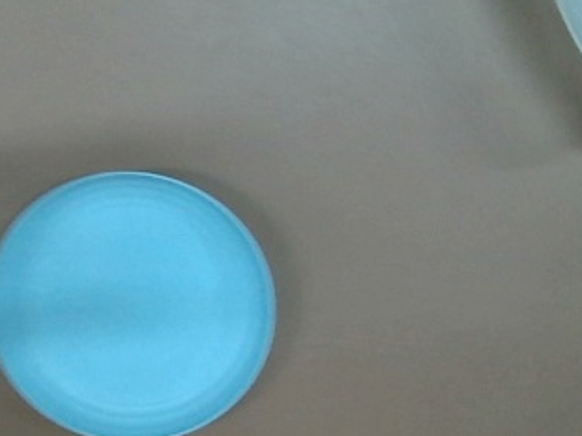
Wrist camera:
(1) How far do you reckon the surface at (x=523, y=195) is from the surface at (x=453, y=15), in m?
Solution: It comes to 0.131 metres.
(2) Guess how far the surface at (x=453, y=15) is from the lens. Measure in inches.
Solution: Depth: 19.7 inches.
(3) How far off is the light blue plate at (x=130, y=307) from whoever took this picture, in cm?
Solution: Roughly 50.5 centimetres.
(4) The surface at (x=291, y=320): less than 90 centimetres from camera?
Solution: Yes
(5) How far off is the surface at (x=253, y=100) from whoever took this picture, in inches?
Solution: It's about 19.4 inches away.
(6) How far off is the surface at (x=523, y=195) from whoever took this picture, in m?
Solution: It's about 0.530 metres away.
